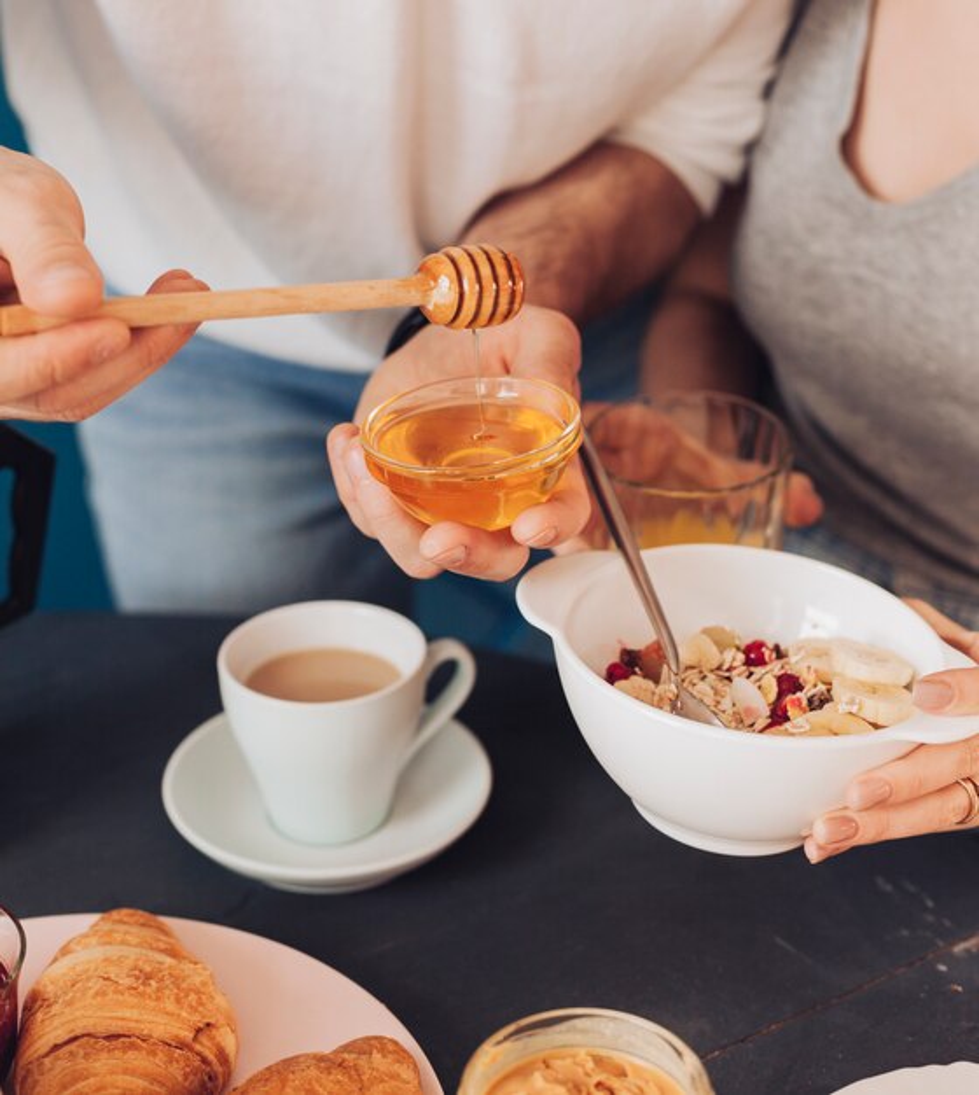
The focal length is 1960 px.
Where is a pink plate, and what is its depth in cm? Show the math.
Position in the image: (259, 990)
Edge pixels: (25, 920), (423, 1053)
Size in the image = √((423 - 25)² + (1053 - 920)²) = 420 px
Physical size ≈ 16.3 cm
Distance from the camera = focal length · physical size / size in the image = 1960 · 16.3 / 420 = 76.1 cm
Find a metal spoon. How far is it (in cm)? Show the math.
Position in the image: (640, 581)
Edge pixels: (584, 431), (700, 721)
Size in the image = √((700 - 584)² + (721 - 431)²) = 312 px
Physical size ≈ 13.0 cm
Distance from the camera = focal length · physical size / size in the image = 1960 · 13.0 / 312 = 81.7 cm
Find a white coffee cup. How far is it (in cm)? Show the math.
Position in the image: (336, 735)
Edge pixels: (275, 824), (395, 613)
Size in the image = √((395 - 275)² + (824 - 613)²) = 243 px
Physical size ≈ 10.7 cm
Distance from the camera = focal length · physical size / size in the image = 1960 · 10.7 / 243 = 86.3 cm
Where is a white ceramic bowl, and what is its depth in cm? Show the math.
Position in the image: (714, 758)
Edge pixels: (521, 611), (965, 737)
Size in the image = √((965 - 521)² + (737 - 611)²) = 462 px
Physical size ≈ 18.2 cm
Distance from the camera = focal length · physical size / size in the image = 1960 · 18.2 / 462 = 77.2 cm
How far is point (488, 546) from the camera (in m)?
0.781
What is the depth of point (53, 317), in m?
0.685
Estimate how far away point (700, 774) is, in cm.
73.3
